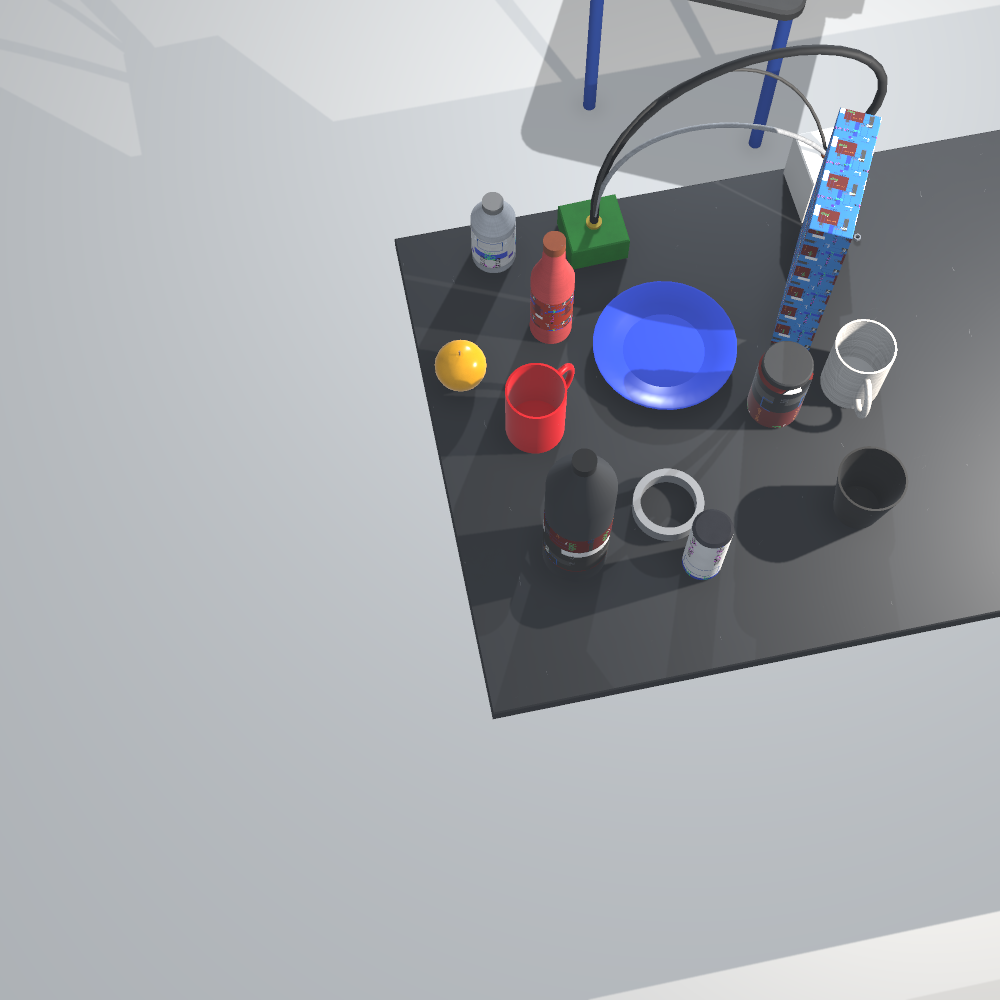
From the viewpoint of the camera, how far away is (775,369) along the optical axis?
204.2 cm

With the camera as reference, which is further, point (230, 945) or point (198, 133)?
point (198, 133)

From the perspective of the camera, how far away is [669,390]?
2172 mm

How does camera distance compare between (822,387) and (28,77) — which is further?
(28,77)

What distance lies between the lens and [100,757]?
294.7 centimetres

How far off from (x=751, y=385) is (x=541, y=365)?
29.8 cm

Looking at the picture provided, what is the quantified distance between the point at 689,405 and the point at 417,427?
113.5 cm

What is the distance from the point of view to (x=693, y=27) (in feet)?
11.685

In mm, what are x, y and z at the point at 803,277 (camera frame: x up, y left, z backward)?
(291, -397, -2027)

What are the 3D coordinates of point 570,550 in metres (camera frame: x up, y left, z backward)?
(-0.064, -0.089, -1.966)

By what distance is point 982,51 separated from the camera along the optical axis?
3530 millimetres

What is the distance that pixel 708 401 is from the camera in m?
2.173

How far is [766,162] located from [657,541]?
62.89 inches

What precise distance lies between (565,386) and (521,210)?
141.4 centimetres

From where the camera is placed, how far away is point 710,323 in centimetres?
220.4

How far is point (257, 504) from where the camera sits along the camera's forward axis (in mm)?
3135

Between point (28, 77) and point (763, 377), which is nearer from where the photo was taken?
point (763, 377)

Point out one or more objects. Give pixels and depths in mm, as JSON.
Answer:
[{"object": "box", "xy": [827, 226], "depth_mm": 1921}, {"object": "bottle", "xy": [493, 234], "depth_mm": 2157}]
